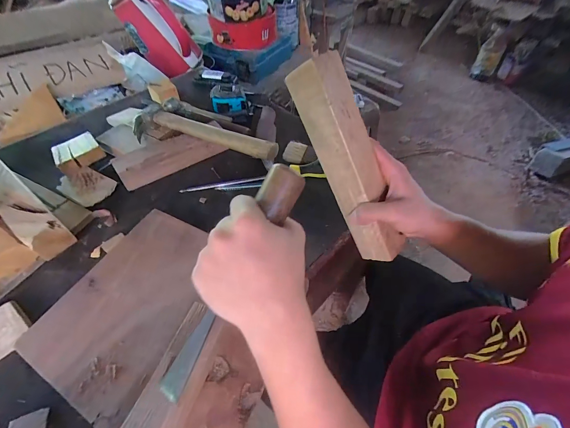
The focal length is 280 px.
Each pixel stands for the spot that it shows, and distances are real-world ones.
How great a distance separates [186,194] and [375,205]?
30.2 centimetres

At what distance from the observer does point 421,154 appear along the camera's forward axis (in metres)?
1.74

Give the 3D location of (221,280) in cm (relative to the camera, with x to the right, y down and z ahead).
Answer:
(-4.6, 4.8, 20.3)

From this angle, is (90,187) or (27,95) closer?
(90,187)

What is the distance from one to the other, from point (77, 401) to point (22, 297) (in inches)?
7.07

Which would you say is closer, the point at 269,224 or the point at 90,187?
the point at 269,224

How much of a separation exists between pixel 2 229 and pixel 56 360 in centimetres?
19.5

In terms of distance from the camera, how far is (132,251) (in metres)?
0.37

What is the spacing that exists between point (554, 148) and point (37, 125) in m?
2.44

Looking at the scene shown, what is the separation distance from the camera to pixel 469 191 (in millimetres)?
1512

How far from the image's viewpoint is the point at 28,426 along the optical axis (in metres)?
0.27

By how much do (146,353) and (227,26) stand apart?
0.81 m

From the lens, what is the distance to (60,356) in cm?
28.9

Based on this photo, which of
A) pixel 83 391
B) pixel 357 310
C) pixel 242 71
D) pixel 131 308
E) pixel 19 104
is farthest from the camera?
pixel 357 310

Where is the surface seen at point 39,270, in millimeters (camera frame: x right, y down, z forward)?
(-327, 75, 374)

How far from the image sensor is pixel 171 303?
1.086 feet

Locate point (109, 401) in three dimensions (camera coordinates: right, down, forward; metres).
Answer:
(-0.169, 0.181, 0.270)

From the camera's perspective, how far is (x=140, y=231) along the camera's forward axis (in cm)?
39.2

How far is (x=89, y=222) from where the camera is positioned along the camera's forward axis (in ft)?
1.37

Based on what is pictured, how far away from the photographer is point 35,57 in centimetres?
63.9

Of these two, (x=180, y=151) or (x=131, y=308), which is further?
(x=180, y=151)

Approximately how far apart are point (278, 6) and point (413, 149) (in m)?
1.27

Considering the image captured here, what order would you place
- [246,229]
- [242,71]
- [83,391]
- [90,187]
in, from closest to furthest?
[246,229]
[83,391]
[90,187]
[242,71]
